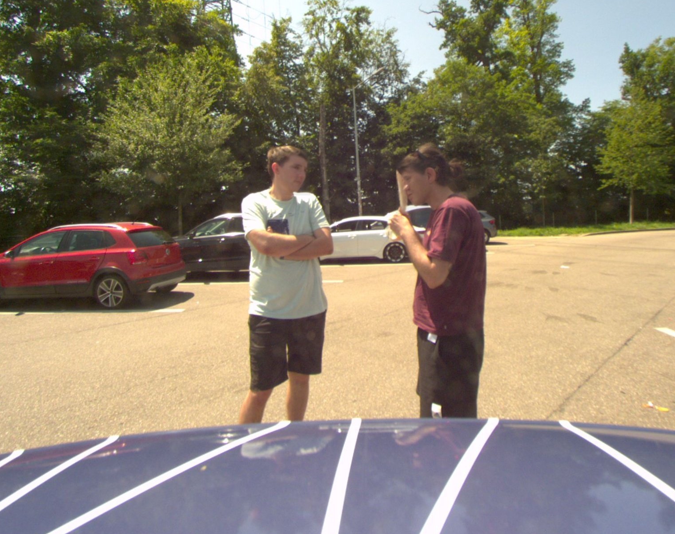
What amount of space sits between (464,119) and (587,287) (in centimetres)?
2278

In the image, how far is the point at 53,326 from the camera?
272 inches

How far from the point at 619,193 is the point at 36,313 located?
145 ft

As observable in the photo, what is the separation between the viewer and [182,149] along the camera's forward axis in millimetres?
15214

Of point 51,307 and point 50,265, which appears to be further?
point 51,307

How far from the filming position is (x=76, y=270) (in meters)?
7.16

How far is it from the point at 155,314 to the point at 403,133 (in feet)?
70.3

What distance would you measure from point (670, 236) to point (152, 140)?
23.7 meters

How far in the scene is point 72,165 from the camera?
2112cm

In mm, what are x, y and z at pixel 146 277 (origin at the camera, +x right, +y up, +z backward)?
(-3266, -133, -7274)

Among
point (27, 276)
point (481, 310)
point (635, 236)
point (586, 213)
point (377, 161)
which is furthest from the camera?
point (586, 213)

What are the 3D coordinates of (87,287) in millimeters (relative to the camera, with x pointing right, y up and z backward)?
(-4161, -298, -7138)

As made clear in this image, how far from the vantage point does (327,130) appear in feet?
91.3

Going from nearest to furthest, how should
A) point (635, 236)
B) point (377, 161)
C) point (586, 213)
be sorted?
1. point (635, 236)
2. point (377, 161)
3. point (586, 213)

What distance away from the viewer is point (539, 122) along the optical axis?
22867mm

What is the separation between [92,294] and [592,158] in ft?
119

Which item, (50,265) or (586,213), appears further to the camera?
(586,213)

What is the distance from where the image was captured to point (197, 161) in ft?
53.1

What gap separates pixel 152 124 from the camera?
16.4m

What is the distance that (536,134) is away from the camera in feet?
77.6

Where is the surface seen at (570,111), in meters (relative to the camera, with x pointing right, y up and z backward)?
(22.91, 15.13, -36.81)

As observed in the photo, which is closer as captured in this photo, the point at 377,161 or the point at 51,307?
the point at 51,307

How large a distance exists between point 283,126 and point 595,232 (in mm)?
18762
